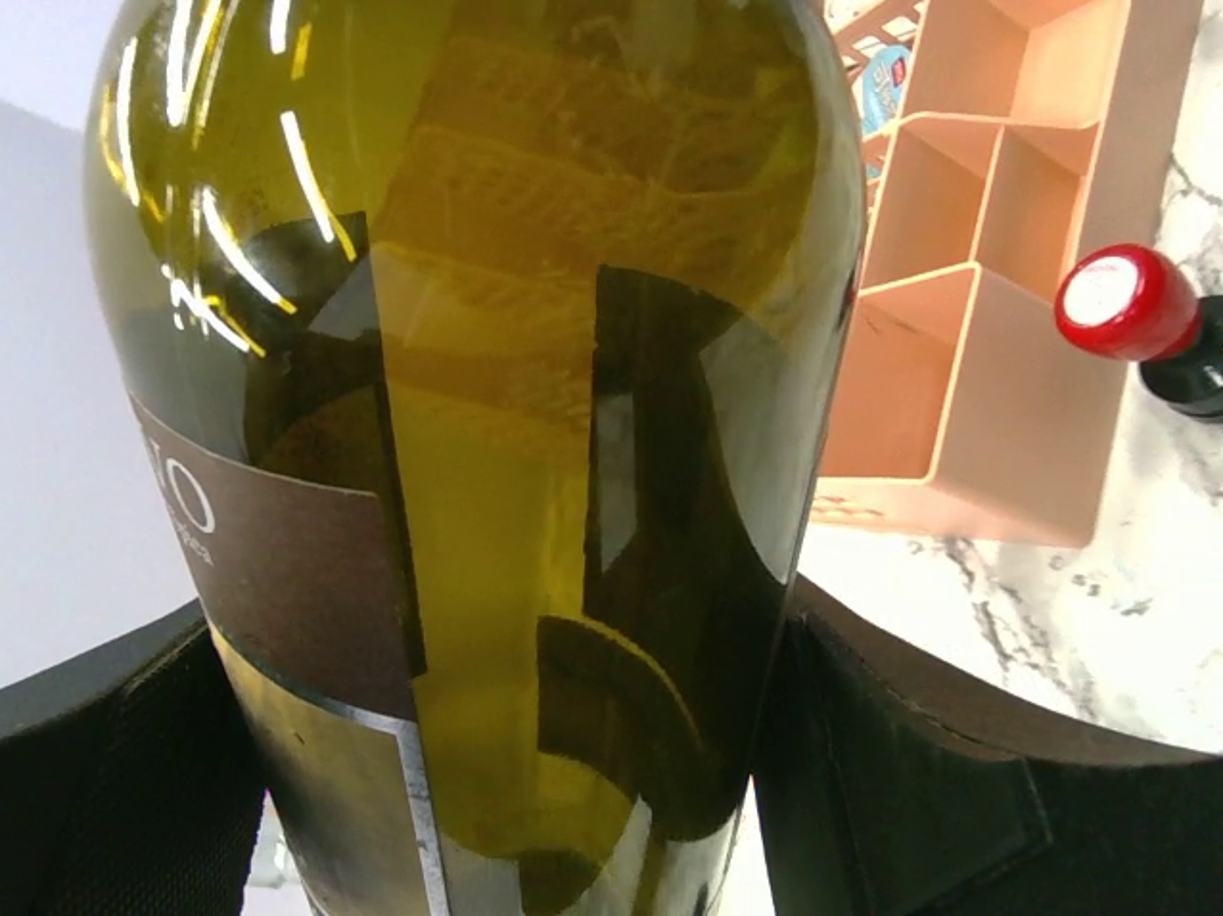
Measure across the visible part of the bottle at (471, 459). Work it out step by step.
True span ≈ 5.8 cm
Edges: (152, 459), (815, 459)
Span in the image = 815 - 152 = 663 px
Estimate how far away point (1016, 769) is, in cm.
6.0
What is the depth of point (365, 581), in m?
0.067
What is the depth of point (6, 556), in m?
0.562
